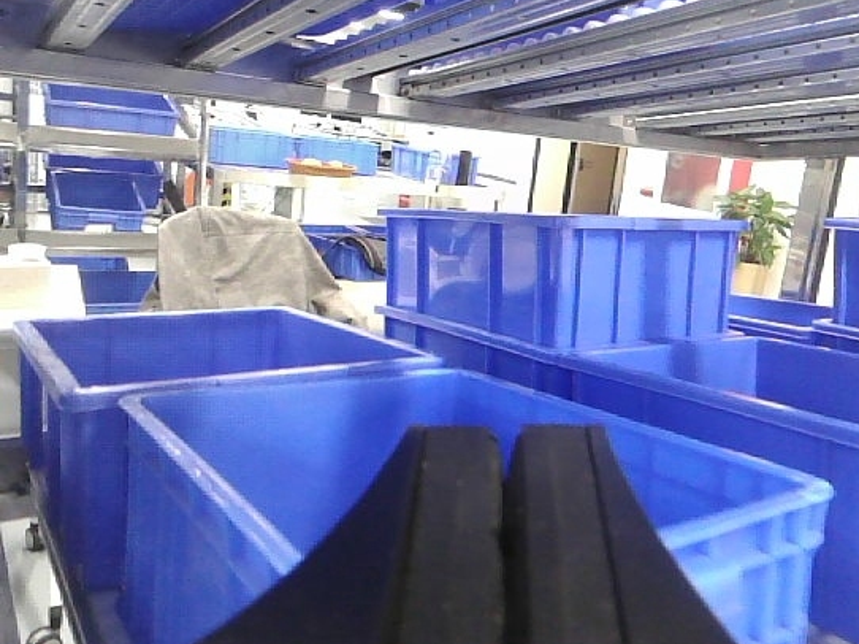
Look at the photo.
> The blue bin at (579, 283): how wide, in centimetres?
roughly 14.9cm
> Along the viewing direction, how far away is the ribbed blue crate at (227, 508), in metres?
It's about 0.381m away.
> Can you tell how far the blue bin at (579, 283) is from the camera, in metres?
The depth is 0.891m.
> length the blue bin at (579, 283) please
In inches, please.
18.9in, roughly.
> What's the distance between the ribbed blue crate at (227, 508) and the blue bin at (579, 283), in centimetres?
Straight line: 56.7cm.
